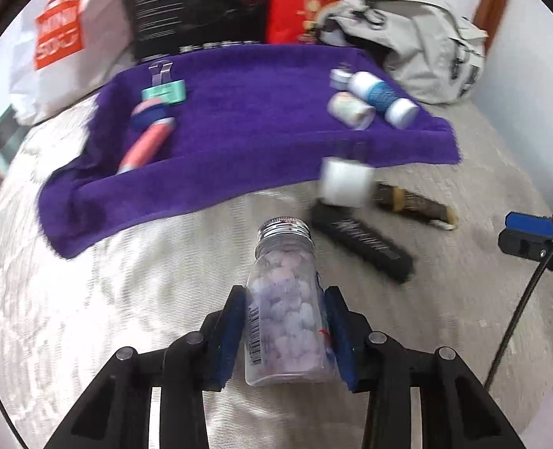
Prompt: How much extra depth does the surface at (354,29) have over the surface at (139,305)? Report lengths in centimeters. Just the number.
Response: 11.9

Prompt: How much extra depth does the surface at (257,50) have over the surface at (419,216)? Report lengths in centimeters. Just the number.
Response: 8.1

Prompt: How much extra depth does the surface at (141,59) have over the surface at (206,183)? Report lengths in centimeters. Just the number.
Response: 12.4

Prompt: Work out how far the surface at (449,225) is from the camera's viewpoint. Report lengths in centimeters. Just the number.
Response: 16.2

